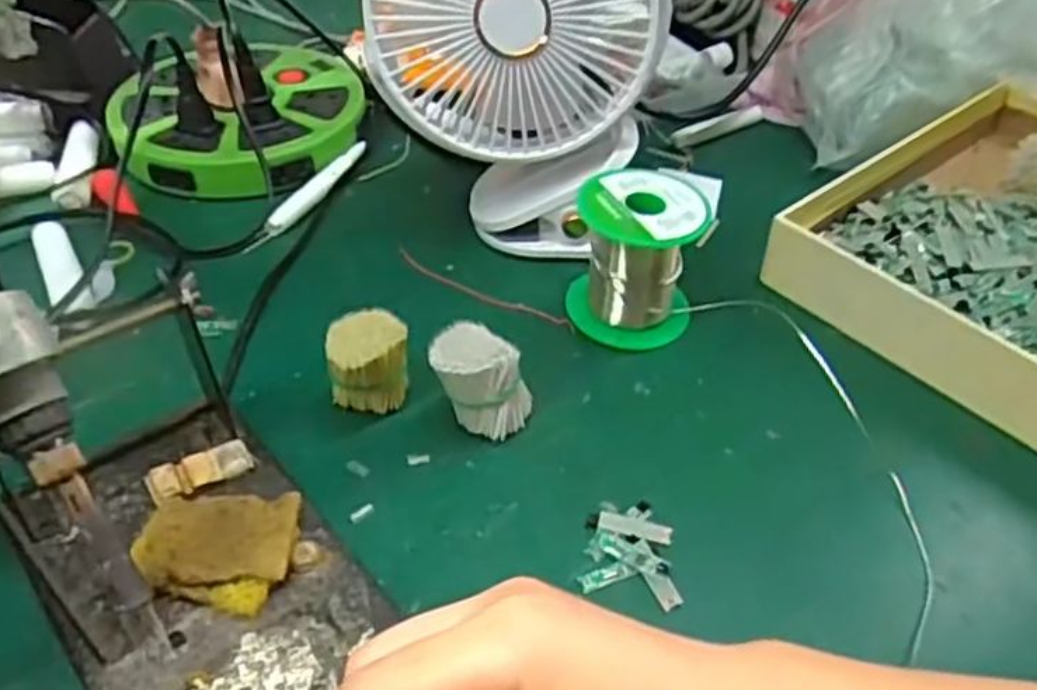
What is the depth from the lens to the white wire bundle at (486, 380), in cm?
40.7
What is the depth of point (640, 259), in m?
0.433
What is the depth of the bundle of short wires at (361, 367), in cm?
41.1
